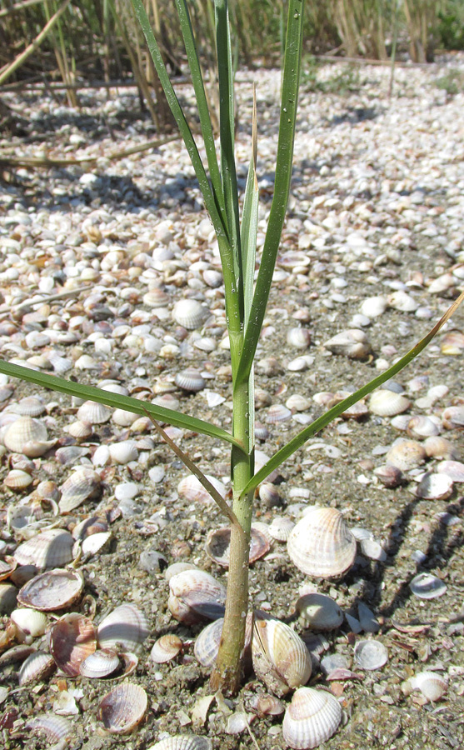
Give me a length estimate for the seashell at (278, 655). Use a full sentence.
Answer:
At full length, the seashell at (278, 655) measures close to 2.8 centimeters.
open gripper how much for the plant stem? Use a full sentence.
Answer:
A grasp on the plant stem requires a jaw opening of about 0.6 centimeters.
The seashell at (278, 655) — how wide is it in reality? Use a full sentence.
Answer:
The estimated width of the seashell at (278, 655) is 1.9 centimeters.
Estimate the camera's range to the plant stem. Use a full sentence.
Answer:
From the lens, the plant stem is about 25.7 centimeters away.
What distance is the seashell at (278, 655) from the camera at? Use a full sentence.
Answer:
Along the camera's viewing axis, the seashell at (278, 655) is 27.2 centimeters out.
